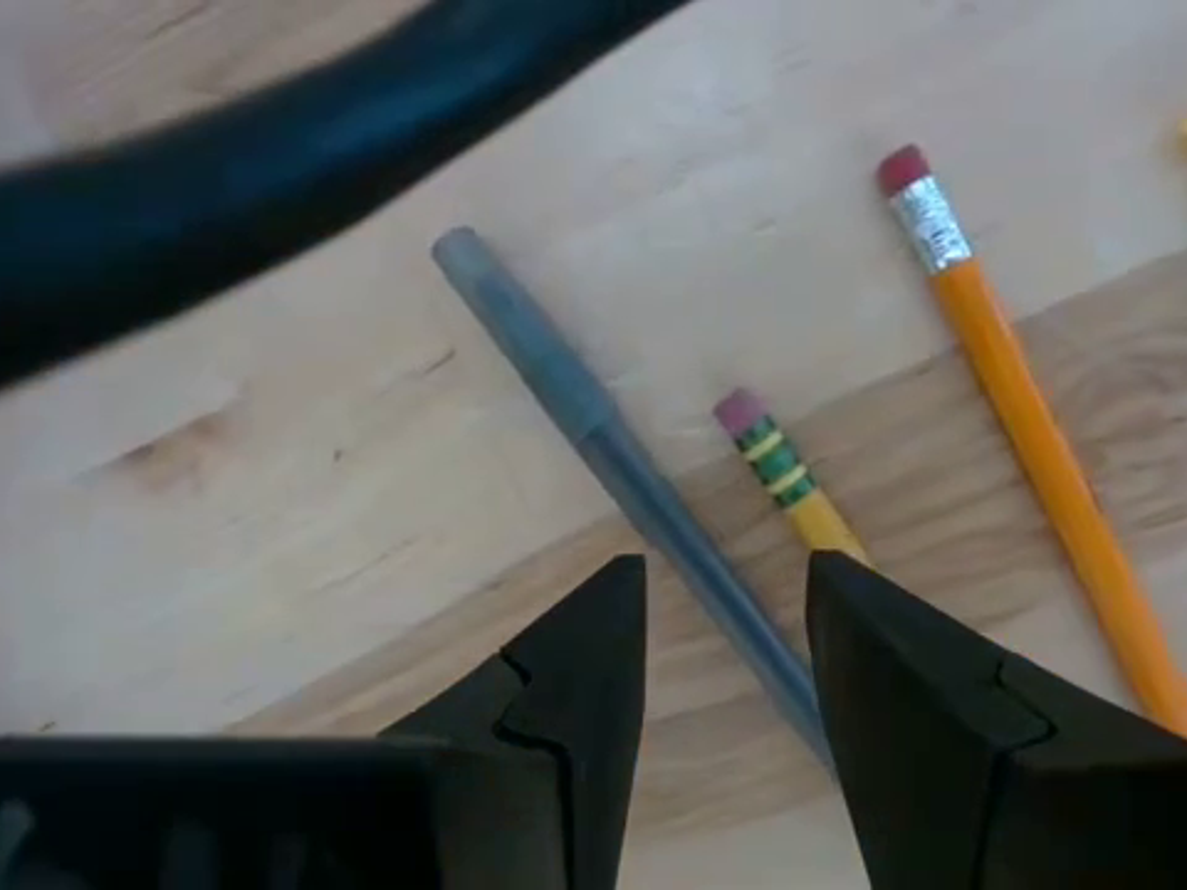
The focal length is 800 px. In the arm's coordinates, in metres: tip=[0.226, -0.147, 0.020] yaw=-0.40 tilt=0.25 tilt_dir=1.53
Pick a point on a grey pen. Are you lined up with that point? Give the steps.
Grey pen: pixel (607, 458)
Where the gripper would land: (733, 539)
Gap right in the picture: about -0.021 m
Gap up in the picture: about 0.015 m
Picture right, in the arm's axes = (cos(yaw), sin(yaw)) = (cos(-0.40), sin(-0.40)) = (0.921, -0.389)
Picture up, in the arm's axes = (-sin(yaw), cos(yaw)) = (0.389, 0.921)
Move = gap right * picture right + gap up * picture up = -0.021 * (0.921, -0.389) + 0.015 * (0.389, 0.921) = (-0.014, 0.022) m
New position = tip + move = (0.226, -0.147) + (-0.014, 0.022) = (0.212, -0.125) m
Length of the move = sqrt((-0.014)^2 + 0.022^2) = 0.026 m
Lined up (within 0.02 m)? 0.026 >= 0.02, so no
